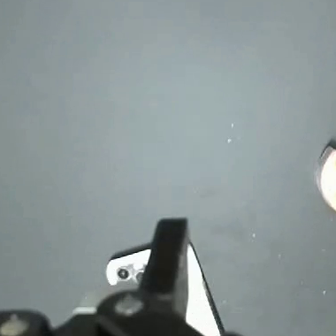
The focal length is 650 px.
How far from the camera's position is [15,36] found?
51.2cm

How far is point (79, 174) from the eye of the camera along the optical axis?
1.774 feet

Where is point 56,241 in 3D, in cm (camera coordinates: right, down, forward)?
(-9.2, 6.1, 55.9)

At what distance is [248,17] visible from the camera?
0.494 metres

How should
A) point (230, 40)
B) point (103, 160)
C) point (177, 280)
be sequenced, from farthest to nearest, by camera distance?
point (103, 160)
point (230, 40)
point (177, 280)

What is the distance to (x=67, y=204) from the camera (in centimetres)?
54.9

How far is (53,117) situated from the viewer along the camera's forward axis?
0.528 meters

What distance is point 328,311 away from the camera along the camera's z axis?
0.560m

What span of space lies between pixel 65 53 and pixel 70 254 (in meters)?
0.169

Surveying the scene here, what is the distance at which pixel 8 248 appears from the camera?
22.20 inches

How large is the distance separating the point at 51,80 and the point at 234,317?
253mm

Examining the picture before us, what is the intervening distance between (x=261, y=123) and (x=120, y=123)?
0.371 ft

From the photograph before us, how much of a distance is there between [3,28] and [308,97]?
0.789 ft

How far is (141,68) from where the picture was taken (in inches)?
20.14

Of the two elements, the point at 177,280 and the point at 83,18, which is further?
the point at 83,18

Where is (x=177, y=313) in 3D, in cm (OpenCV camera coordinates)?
(0.2, 2.9, 12.8)

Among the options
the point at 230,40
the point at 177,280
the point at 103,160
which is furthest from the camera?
the point at 103,160

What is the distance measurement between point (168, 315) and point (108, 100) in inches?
16.43

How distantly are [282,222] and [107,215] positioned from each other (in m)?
0.146

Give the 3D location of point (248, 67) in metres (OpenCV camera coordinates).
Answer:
(0.063, -0.079, 0.505)

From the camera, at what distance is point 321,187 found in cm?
51.5

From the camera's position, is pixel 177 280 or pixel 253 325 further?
pixel 253 325

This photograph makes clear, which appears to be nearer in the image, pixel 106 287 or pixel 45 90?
pixel 45 90
